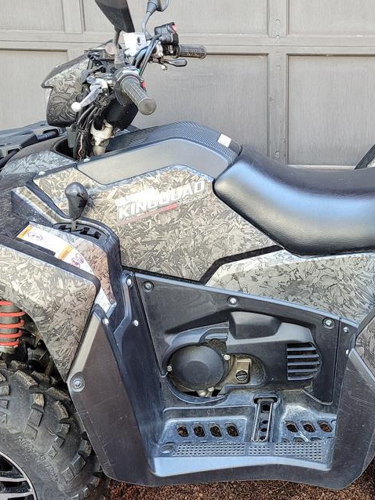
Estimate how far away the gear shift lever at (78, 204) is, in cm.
177.0
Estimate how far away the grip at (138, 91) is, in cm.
153.2
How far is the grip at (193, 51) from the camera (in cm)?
216.8
